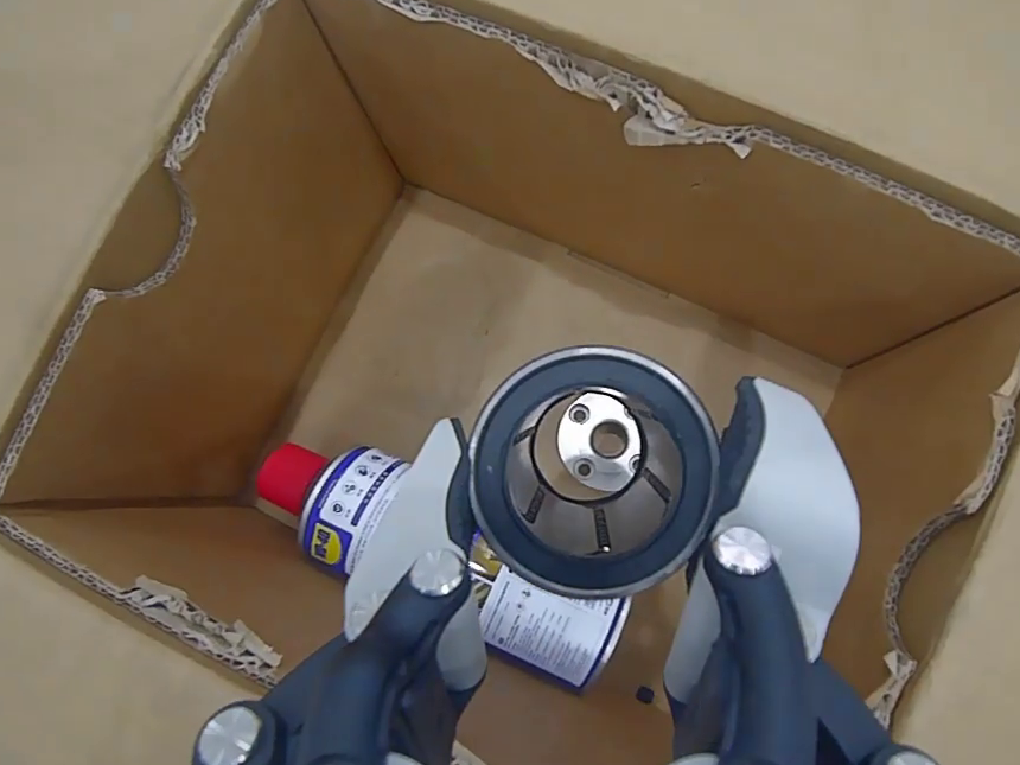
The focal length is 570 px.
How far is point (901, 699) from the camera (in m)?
0.167
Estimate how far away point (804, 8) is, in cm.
17.6
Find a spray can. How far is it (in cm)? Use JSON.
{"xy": [336, 499], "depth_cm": 26.5}
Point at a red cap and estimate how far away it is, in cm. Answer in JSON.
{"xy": [284, 482], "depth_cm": 28.3}
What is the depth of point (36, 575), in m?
0.175
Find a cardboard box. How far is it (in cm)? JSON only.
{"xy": [810, 108], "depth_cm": 17.9}
